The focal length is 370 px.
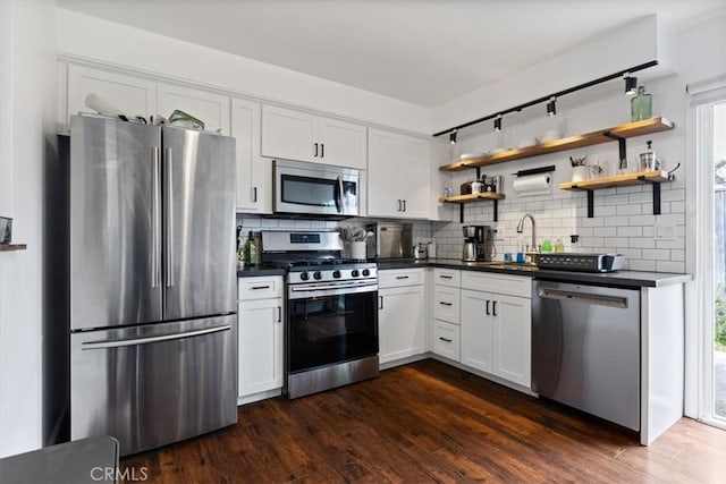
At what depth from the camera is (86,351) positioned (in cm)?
194

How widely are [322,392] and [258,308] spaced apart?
33.4 inches

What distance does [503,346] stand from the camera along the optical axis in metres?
2.91

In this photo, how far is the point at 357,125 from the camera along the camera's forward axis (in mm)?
3512

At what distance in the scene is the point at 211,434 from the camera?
7.43 feet

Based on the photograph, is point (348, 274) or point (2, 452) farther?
point (348, 274)

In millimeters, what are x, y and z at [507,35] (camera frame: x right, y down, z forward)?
(996, -1422, 2557)

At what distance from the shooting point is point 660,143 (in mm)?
2582

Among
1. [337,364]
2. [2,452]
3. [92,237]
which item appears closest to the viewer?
[2,452]

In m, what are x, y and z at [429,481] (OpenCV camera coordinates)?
(0.33, 1.18, 1.82)

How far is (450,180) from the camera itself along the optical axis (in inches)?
167

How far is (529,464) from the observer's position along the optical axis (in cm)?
196

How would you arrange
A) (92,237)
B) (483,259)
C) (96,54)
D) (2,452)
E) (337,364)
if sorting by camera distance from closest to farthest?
(2,452)
(92,237)
(96,54)
(337,364)
(483,259)

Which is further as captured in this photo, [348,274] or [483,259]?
[483,259]

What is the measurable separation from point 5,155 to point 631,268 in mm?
3546

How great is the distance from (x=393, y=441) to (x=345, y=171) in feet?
7.25

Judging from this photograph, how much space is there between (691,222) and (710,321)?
65 centimetres

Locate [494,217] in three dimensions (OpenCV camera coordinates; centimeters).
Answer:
(133, -25, 378)

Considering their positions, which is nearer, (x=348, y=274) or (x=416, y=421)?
(x=416, y=421)

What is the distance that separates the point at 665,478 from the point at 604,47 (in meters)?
2.60

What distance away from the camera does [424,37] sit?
2596mm

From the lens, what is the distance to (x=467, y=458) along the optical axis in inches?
79.1

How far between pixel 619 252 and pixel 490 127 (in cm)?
165
